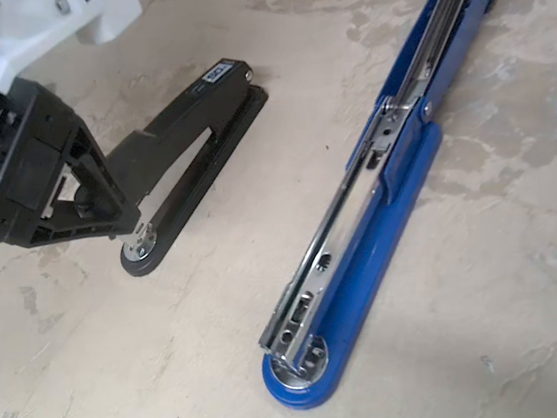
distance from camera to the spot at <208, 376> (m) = 0.228
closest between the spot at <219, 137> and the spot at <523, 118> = spot at <523, 118>
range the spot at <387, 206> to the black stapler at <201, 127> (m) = 0.129
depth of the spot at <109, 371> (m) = 0.253
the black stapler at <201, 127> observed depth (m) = 0.293
